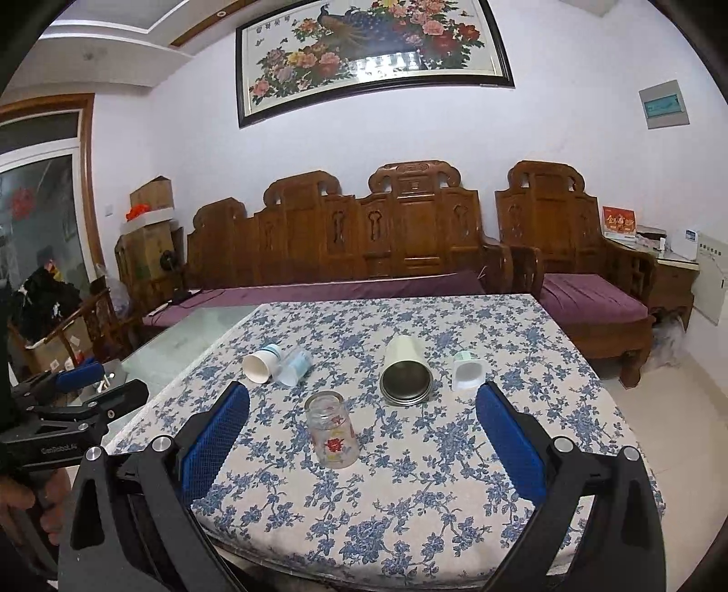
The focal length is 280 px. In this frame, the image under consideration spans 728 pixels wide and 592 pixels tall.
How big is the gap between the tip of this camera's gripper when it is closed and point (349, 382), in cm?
43.9

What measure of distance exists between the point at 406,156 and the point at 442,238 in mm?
524

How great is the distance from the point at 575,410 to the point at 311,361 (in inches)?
21.36

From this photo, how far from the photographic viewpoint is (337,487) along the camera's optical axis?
32.3 cm

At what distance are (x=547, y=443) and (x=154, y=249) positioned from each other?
7.750ft

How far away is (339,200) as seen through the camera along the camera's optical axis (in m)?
1.584

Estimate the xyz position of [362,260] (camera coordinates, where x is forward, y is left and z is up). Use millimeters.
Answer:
(1596, -2, 268)

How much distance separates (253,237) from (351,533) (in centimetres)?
183.7

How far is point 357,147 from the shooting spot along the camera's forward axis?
1.481m

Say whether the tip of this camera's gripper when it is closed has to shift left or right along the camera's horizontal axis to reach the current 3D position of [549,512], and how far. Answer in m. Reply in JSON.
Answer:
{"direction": "right", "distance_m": 0.044}

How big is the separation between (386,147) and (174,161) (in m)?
1.796

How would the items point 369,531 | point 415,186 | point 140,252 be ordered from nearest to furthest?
point 369,531 → point 415,186 → point 140,252

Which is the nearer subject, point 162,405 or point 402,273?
point 162,405

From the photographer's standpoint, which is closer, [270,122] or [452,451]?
[452,451]

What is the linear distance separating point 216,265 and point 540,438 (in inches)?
85.46

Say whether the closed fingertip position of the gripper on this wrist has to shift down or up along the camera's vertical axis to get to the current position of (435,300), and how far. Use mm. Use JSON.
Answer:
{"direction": "up", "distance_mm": 56}

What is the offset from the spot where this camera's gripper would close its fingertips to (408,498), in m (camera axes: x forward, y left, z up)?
(0.165, -0.058, -0.208)

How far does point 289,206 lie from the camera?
166.3cm

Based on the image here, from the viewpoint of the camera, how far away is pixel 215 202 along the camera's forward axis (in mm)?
1790

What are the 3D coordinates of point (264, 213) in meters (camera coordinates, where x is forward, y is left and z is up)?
(1.718, 0.656, 0.624)

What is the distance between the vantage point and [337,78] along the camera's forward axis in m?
1.313

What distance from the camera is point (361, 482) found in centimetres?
32.9

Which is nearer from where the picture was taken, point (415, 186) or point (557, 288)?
point (557, 288)

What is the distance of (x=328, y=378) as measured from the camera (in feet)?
1.874

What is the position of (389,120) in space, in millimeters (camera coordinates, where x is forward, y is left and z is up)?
(1380, -157, 1094)

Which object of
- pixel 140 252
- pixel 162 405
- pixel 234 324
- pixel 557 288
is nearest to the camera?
pixel 162 405

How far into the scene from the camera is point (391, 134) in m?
1.410
